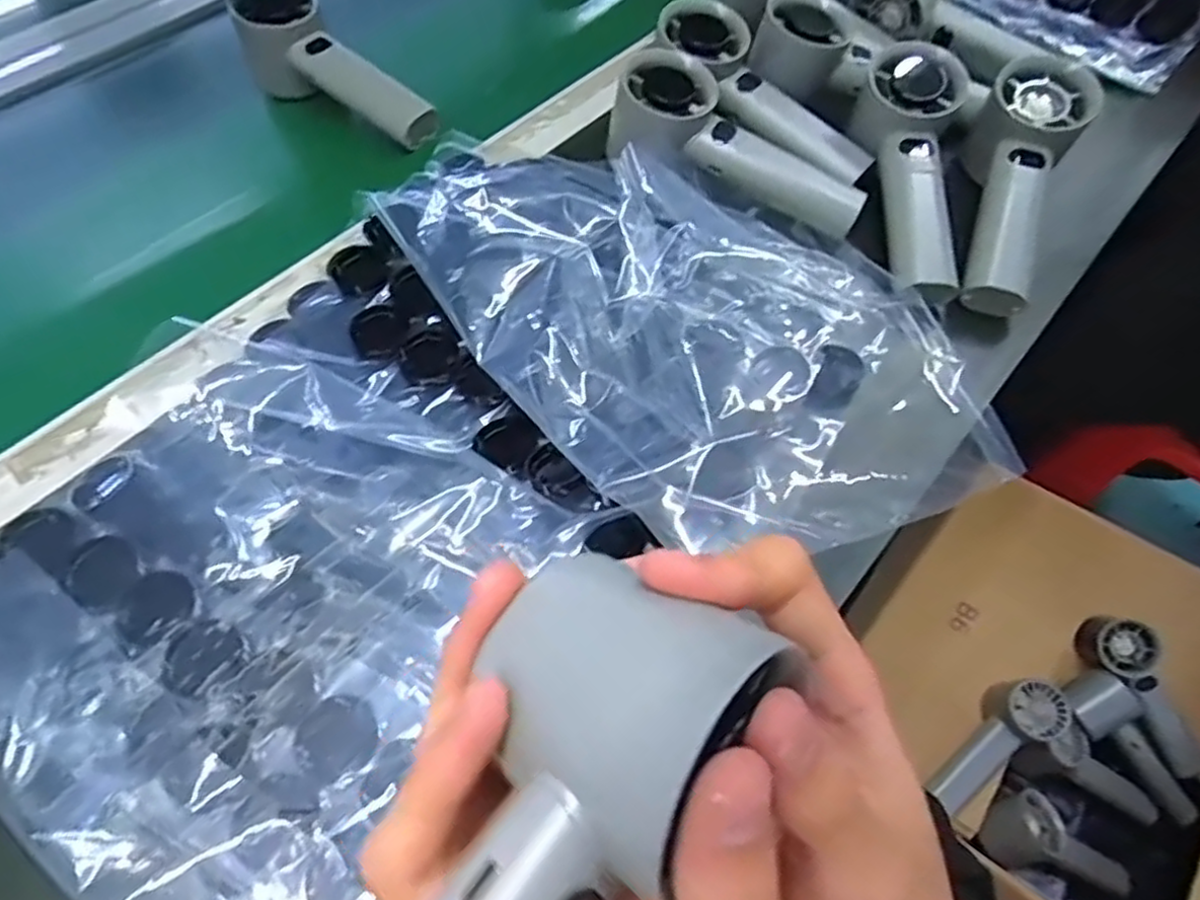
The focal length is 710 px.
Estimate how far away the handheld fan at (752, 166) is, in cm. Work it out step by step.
Opposite edges: (613, 106), (866, 196)
Real size ≈ 16.0 cm
Size in the image = √((866 − 613)² + (196 − 106)²) = 269 px
Distance = focal length × real size ÷ size in the image = 710 × 16.0 ÷ 269 = 42.2 cm
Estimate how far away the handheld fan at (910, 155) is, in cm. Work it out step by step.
Opposite edges: (918, 41), (905, 284)
Real size ≈ 14.2 cm
Size in the image = √((918 − 905)² + (284 − 41)²) = 243 px
Distance = focal length × real size ÷ size in the image = 710 × 14.2 ÷ 243 = 41.5 cm
